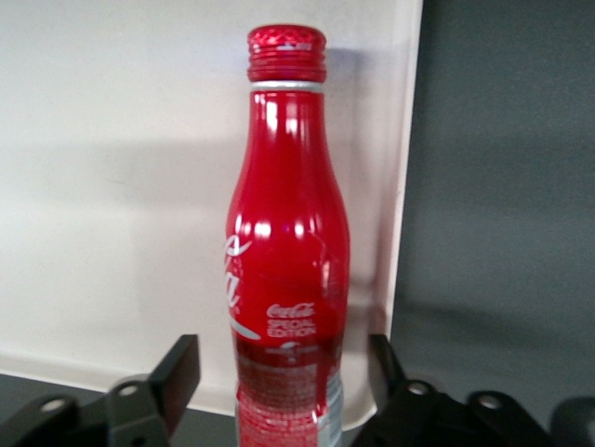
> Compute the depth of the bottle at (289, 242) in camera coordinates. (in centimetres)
12.7
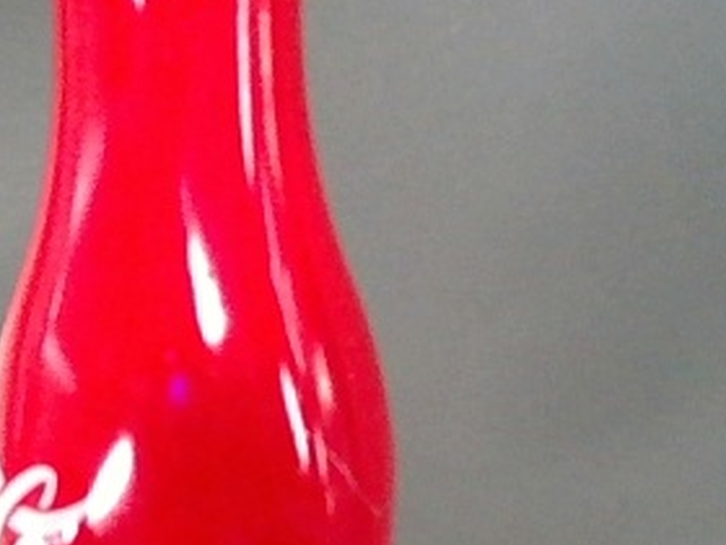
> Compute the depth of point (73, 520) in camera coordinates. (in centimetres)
10.2
